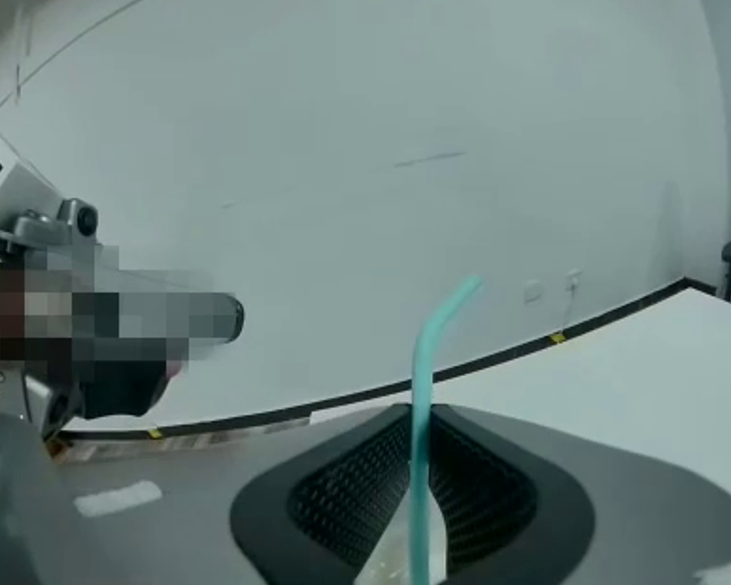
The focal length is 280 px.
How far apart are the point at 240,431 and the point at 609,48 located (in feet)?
8.576

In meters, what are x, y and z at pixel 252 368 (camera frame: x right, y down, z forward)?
(-0.535, 0.356, 1.330)

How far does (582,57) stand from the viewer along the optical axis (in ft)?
2.524

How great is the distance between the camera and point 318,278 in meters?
1.167

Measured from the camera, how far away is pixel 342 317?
1224 millimetres

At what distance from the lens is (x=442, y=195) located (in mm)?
1032

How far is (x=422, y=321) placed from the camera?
121.6 centimetres

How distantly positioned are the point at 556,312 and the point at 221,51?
1.855 m

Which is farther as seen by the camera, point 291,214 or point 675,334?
point 291,214

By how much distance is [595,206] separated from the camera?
0.995m

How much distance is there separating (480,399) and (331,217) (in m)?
0.939

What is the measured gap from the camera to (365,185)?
1037 millimetres

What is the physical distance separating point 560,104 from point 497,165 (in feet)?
1.349

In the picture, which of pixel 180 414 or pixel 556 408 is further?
pixel 180 414

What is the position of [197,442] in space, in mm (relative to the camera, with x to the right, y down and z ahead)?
(-909, 784, 1382)

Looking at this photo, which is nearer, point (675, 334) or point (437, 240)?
point (675, 334)

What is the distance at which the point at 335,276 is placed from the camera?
3.814 feet

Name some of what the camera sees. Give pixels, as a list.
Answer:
- teal straw (422, 416)
